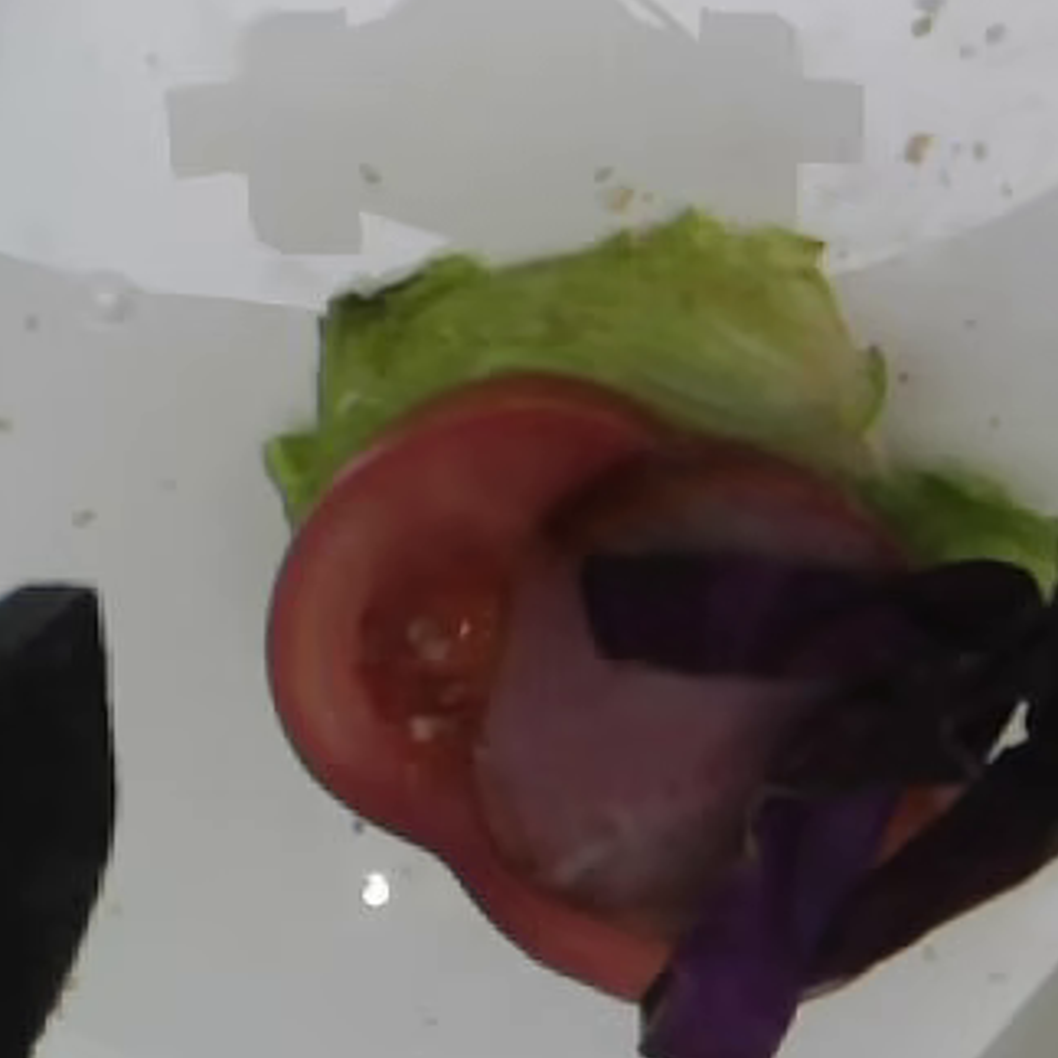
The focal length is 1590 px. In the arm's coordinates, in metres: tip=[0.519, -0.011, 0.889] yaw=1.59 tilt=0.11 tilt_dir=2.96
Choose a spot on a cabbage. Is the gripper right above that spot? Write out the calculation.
Cabbage: at (857, 742)
Spot straight below the gripper: (588, 414)
Error right in the picture ≈ 0.029 m
Error up in the picture ≈ -0.033 m
Picture right, in the arm's axes = (cos(yaw), sin(yaw)) = (cos(1.59), sin(1.59)) = (-0.019, 1.000)
Picture up, in the arm's axes = (-sin(yaw), cos(yaw)) = (-1.000, -0.019)
Move = error right × picture right + error up × picture up = 0.029 × (-0.019, 1.000) + (-0.033) × (-1.000, -0.019) = (0.032, 0.030) m
Target = tip + move = (0.519, -0.011) + (0.032, 0.030) = (0.551, 0.019) m
Distance to move = √(0.032² + 0.030²) = 0.044 m
Lined up (within 0.02 m)? 0.044 ≥ 0.02, so no
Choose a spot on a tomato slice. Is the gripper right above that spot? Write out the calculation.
Tomato slice: at (393, 631)
Spot straight below the gripper: (588, 414)
Error right in the picture ≈ -0.024 m
Error up in the picture ≈ -0.029 m
Picture right, in the arm's axes = (cos(yaw), sin(yaw)) = (cos(1.59), sin(1.59)) = (-0.019, 1.000)
Picture up, in the arm's axes = (-sin(yaw), cos(yaw)) = (-1.000, -0.019)
Move = error right × picture right + error up × picture up = -0.024 × (-0.019, 1.000) + (-0.029) × (-1.000, -0.019) = (0.029, -0.023) m
Target = tip + move = (0.519, -0.011) + (0.029, -0.023) = (0.548, -0.034) m
Distance to move = √(0.029² + (-0.023)²) = 0.037 m
Lined up (within 0.02 m)? 0.037 ≥ 0.02, so no
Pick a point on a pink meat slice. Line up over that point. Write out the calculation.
Pink meat slice: at (612, 742)
Spot straight below the gripper: (588, 414)
Error right in the picture ≈ 0.002 m
Error up in the picture ≈ -0.037 m
Picture right, in the arm's axes = (cos(yaw), sin(yaw)) = (cos(1.59), sin(1.59)) = (-0.019, 1.000)
Picture up, in the arm's axes = (-sin(yaw), cos(yaw)) = (-1.000, -0.019)
Move = error right × picture right + error up × picture up = 0.002 × (-0.019, 1.000) + (-0.037) × (-1.000, -0.019) = (0.037, 0.003) m
Target = tip + move = (0.519, -0.011) + (0.037, 0.003) = (0.556, -0.008) m
Distance to move = √(0.037² + 0.003²) = 0.037 m
Lined up before the move (within 0.02 m)? 0.037 ≥ 0.02, so no
